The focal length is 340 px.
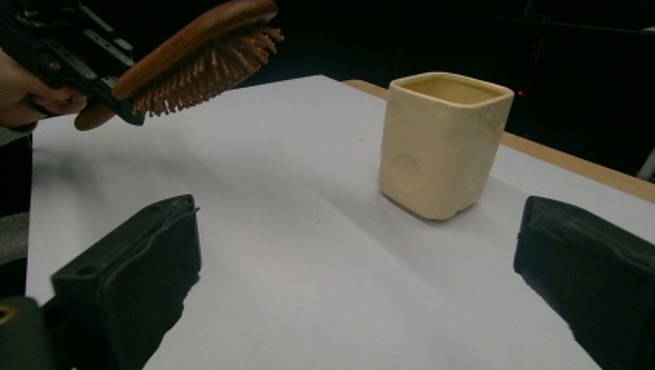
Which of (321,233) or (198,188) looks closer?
(321,233)

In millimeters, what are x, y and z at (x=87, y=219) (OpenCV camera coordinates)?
(-210, 31, 293)

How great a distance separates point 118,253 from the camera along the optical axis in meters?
0.061

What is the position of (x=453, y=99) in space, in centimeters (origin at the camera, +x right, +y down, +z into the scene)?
(11.9, -8.1, 31.6)

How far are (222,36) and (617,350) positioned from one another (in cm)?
23.0

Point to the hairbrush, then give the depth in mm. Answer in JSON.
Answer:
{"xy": [191, 53], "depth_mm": 219}

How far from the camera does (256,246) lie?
0.889ft

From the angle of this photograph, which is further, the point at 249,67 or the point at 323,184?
the point at 323,184

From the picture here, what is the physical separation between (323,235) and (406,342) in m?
0.111

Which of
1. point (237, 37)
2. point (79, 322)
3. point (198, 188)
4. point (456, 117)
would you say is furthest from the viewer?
point (198, 188)

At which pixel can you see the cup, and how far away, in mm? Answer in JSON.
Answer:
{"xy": [442, 143], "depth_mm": 254}

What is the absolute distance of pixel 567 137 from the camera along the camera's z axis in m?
1.489

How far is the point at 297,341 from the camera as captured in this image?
20.2 centimetres

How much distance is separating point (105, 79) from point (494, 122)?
12.35 inches

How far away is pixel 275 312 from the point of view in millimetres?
219

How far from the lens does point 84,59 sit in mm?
300

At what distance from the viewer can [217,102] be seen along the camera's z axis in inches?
21.77

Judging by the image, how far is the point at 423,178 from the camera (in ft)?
0.912
